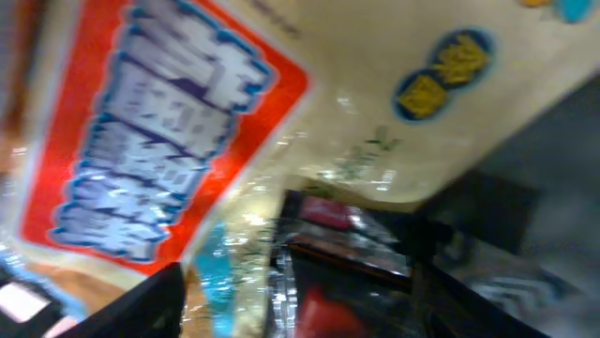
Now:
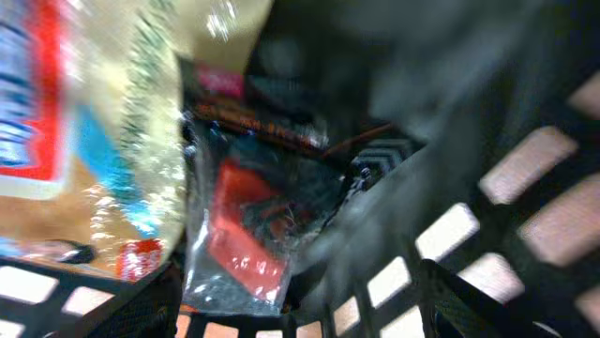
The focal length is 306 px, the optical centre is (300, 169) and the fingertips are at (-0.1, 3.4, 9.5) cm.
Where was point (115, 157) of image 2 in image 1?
[229, 274]
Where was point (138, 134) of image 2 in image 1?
[257, 257]
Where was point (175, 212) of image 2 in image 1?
[256, 329]
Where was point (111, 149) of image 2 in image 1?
[227, 266]
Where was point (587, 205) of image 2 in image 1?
out of view
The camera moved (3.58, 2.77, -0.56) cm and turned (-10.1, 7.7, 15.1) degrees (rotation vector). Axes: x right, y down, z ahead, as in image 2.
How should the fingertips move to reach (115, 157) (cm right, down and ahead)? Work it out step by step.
In image 1: (229, 274)
Lens distortion: small
Corrected for the turn = (229, 274) rotated by (10.1, -7.7, -15.1) degrees = (212, 239)
Disparity in x = 212 - 115 = 97 px
Pixels from centre = 212 - 300 = -88 px
Depth = (focal length * move right - pixels from centre * move ahead) / disparity = (306 * 3.58 - (-88) * (-0.56)) / 97 = (1095.48 - 49.28) / 97 = 1046.2 / 97 = 10.8 cm
Right of the camera = (x - centre x) * depth / focal length = (115 - 300) * 10.8 / 306 = -6.5 cm
Down from the camera = (y - centre y) * depth / focal length = (157 - 169) * 10.8 / 306 = -0.4 cm
Offset = (right, down, depth) - fingertips = (-6.5, -0.4, 10.8) - (-0.1, 3.4, 9.5) = (-6.4, -3.8, 1.3) cm
If I closed now, would that point be between the fingertips? no
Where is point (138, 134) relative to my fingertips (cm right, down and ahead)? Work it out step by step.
In image 1: (257, 257)
Lens distortion: small
Corrected for the turn = (257, 257) rotated by (10.1, -7.7, -15.1) degrees = (234, 216)
Disparity in x = 234 - 138 = 96 px
Pixels from centre = 234 - 300 = -66 px
Depth = (focal length * move right - pixels from centre * move ahead) / disparity = (306 * 3.58 - (-66) * (-0.56)) / 96 = (1095.48 - 36.96) / 96 = 1058.52 / 96 = 11.0 cm
Right of the camera = (x - centre x) * depth / focal length = (138 - 300) * 11.0 / 306 = -5.8 cm
Down from the camera = (y - centre y) * depth / focal length = (134 - 169) * 11.0 / 306 = -1.3 cm
Offset = (right, down, depth) - fingertips = (-5.8, -1.3, 11.0) - (-0.1, 3.4, 9.5) = (-5.7, -4.7, 1.5) cm
If I closed now, would that point be between the fingertips? no
